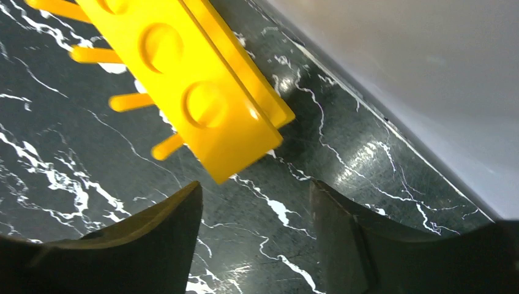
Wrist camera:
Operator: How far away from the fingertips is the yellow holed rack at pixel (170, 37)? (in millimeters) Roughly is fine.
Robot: 81
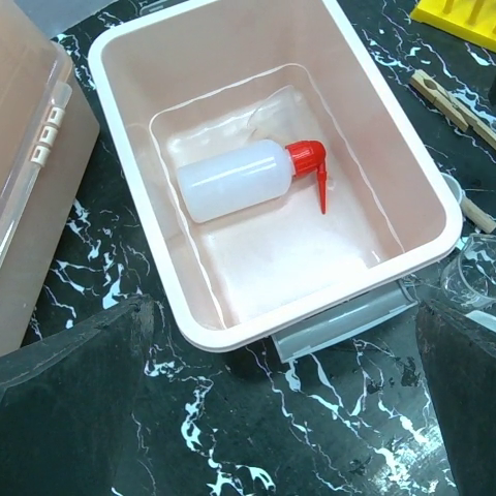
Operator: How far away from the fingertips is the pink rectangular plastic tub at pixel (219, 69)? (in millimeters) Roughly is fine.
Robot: 370
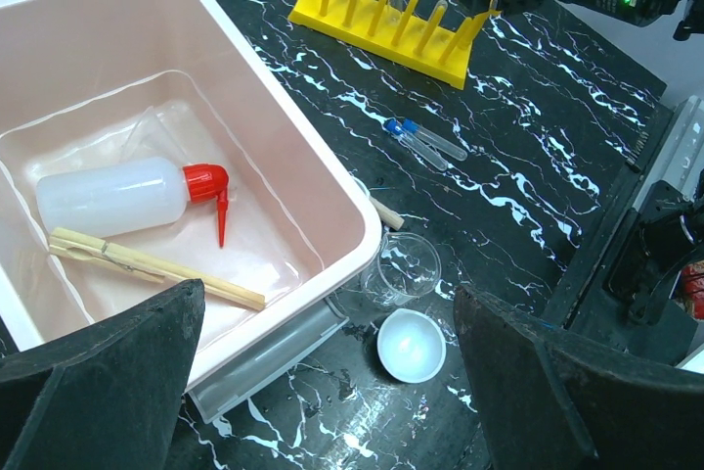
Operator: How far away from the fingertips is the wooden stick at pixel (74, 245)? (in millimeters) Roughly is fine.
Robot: 264
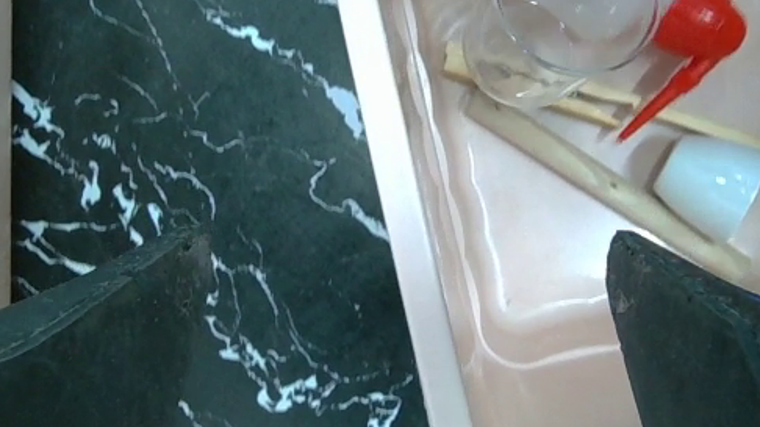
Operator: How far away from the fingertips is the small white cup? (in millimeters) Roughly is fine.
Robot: 192
